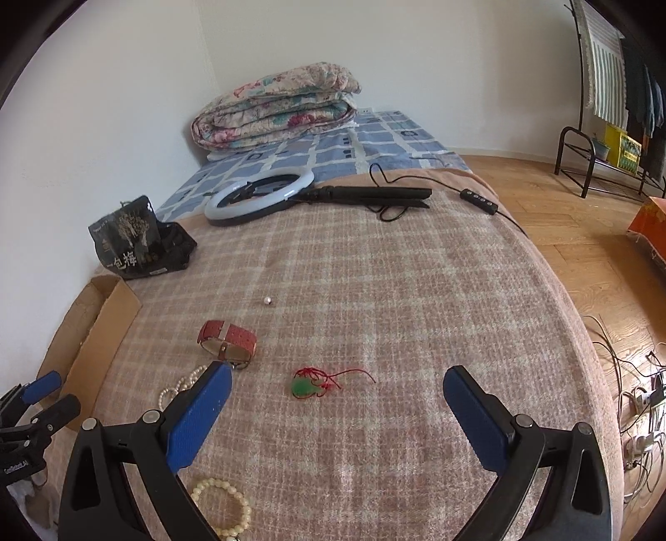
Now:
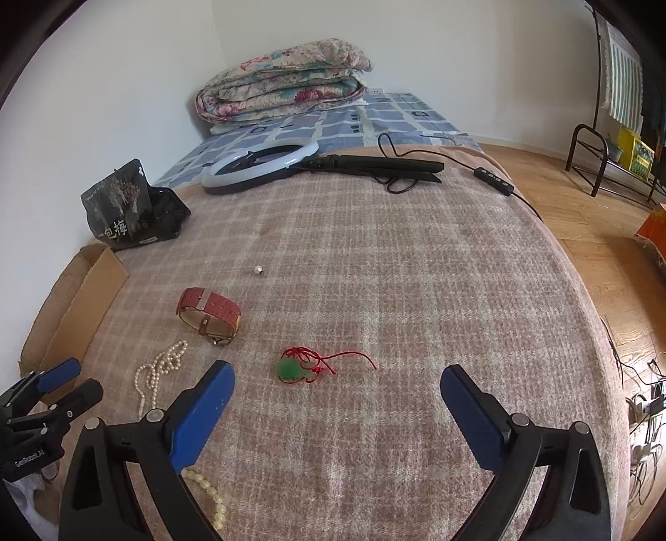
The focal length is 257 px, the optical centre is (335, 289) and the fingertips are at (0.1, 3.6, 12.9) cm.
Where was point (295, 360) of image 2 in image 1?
[306, 378]
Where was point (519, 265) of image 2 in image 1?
[501, 282]
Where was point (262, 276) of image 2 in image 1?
[271, 306]
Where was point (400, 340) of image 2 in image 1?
[395, 357]
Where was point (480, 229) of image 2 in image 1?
[465, 251]
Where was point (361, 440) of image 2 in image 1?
[365, 443]
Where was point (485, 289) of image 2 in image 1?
[469, 307]
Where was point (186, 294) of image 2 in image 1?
[207, 326]
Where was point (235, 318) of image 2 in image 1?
[252, 345]
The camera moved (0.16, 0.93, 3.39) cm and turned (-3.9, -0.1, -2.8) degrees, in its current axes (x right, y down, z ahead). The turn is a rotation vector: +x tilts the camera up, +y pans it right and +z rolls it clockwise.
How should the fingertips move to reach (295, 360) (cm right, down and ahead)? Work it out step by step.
In image 1: (306, 378)
Lens distortion: small
Corrected for the turn = (306, 378) rotated by (3.9, 0.1, 2.8) degrees = (303, 357)
Shift in x = 303 - 295 = 8 px, too small to triangulate
Estimated depth ~ 18.7 cm
Right of the camera ~ -3.0 cm
Down from the camera ~ 5.3 cm
From the fingertips = (right, down, depth) - fingertips = (-3.0, 5.3, 18.7) - (0.1, 3.6, 12.9) = (-3.1, 1.7, 5.8) cm
Would the fingertips close on that exact spot? no
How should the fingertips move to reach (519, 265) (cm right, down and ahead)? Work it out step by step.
In image 1: (501, 282)
Lens distortion: too large to triangulate
Estimated depth ~ 21.0 cm
Right of the camera ~ 18.7 cm
Down from the camera ~ -2.4 cm
From the fingertips = (right, down, depth) - fingertips = (18.7, -2.4, 21.0) - (0.1, 3.6, 12.9) = (18.6, -6.0, 8.1) cm
Would the fingertips close on that exact spot? no
